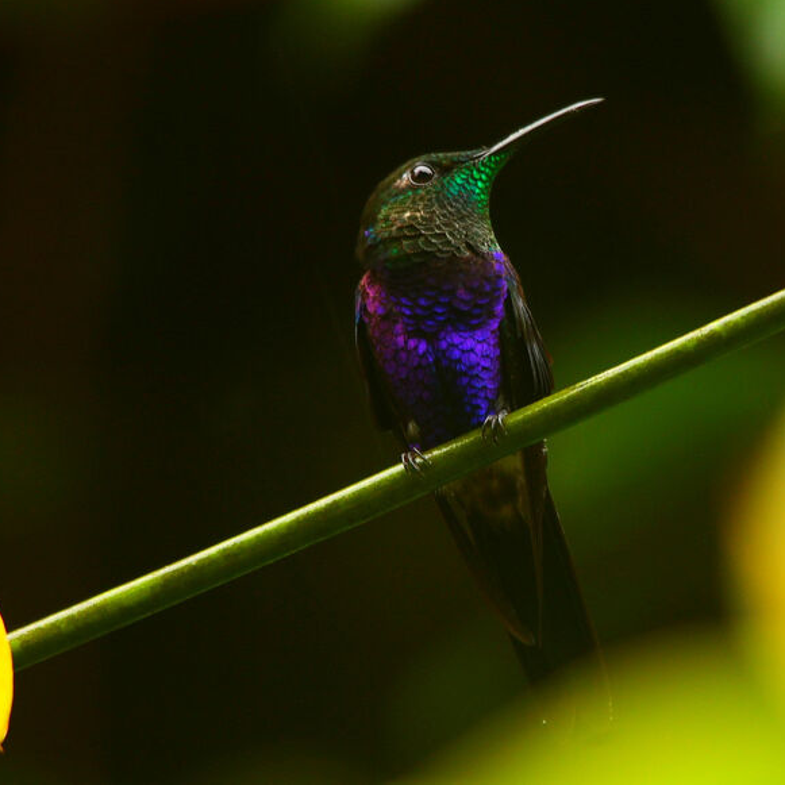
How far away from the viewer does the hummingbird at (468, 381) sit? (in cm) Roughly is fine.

roughly 32 cm

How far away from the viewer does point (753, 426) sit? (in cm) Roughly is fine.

roughly 39 cm

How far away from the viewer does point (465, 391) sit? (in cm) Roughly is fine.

roughly 32 cm

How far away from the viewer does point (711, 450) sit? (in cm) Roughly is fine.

roughly 39 cm

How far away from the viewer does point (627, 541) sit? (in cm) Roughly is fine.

roughly 40 cm

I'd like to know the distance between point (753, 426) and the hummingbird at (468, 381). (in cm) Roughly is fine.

roughly 9 cm

